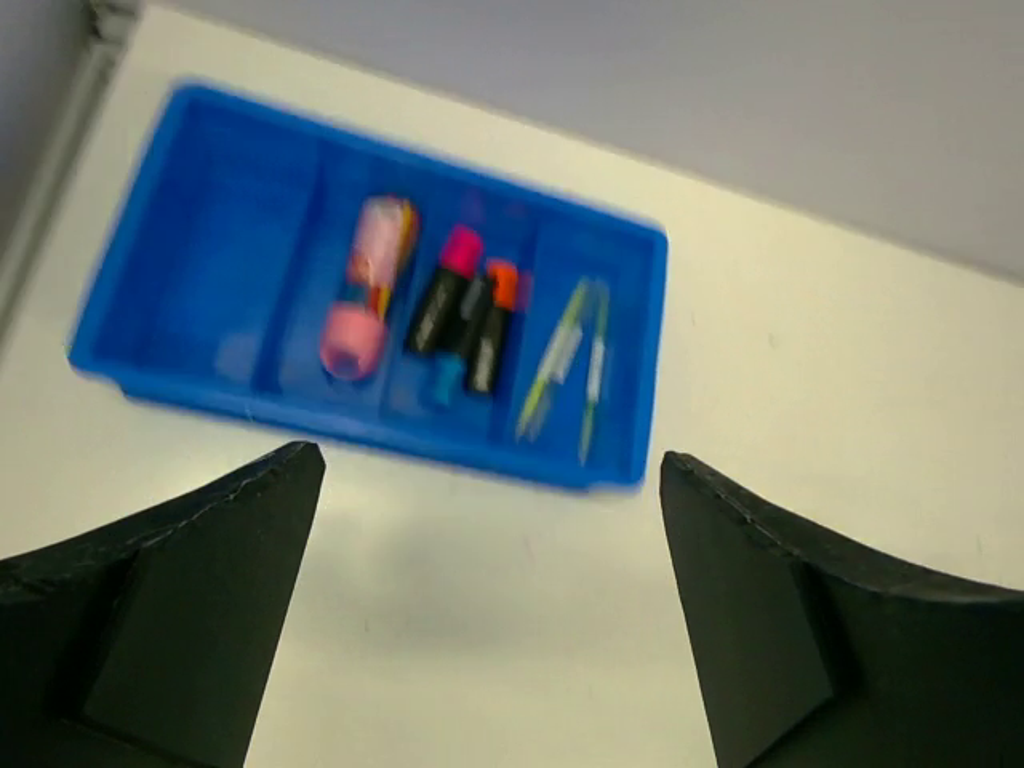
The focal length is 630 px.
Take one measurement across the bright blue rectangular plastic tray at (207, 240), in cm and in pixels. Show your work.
True size: about 34.9 cm
Edges: (115, 227), (657, 369)
Size in the image = sqrt((657 - 115)^2 + (369 - 227)^2) = 560 px
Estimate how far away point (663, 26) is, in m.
0.45
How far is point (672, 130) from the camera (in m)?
0.54
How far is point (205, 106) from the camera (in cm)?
39.6
